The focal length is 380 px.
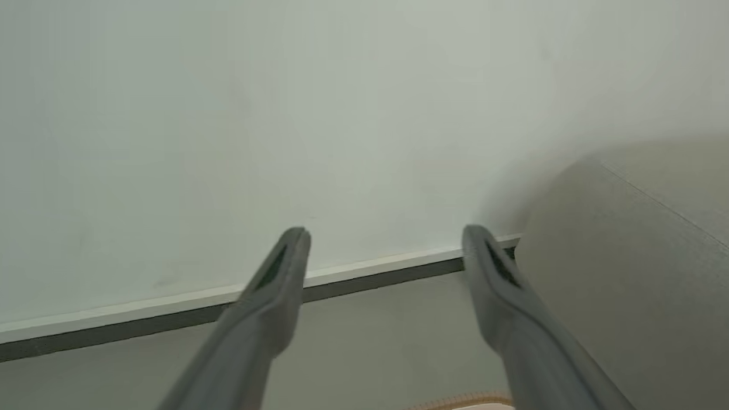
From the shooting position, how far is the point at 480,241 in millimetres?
97

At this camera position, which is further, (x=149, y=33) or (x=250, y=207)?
(x=250, y=207)

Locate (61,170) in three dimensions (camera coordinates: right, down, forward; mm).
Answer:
(-338, -39, 424)

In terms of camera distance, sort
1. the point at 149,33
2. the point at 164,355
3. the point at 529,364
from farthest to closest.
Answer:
the point at 164,355 → the point at 149,33 → the point at 529,364

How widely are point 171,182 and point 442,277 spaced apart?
513 mm

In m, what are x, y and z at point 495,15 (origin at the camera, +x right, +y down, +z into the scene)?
(0.175, -0.251, 0.491)

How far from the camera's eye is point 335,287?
26.67 inches

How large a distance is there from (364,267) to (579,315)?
34.1 centimetres

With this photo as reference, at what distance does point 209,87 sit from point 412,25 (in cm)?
25.3

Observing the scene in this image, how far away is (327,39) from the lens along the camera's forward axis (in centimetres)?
44.0

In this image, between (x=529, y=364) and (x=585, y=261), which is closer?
(x=529, y=364)

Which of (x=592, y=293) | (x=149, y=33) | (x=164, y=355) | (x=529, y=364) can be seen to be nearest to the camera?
(x=529, y=364)

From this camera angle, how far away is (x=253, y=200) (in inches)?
20.79

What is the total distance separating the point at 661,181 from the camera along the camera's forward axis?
1.462ft

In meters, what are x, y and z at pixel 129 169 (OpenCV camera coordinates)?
(-0.276, -0.042, 0.449)

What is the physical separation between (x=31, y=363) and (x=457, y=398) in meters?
0.589

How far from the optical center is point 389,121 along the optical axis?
529mm

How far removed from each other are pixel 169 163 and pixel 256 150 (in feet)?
0.337

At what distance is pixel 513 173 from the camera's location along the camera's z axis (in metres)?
0.675

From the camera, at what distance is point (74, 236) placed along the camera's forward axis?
47.1cm

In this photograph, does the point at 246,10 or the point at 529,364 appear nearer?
the point at 529,364

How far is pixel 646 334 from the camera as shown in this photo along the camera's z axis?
16.59 inches

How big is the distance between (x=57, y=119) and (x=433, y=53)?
437 mm
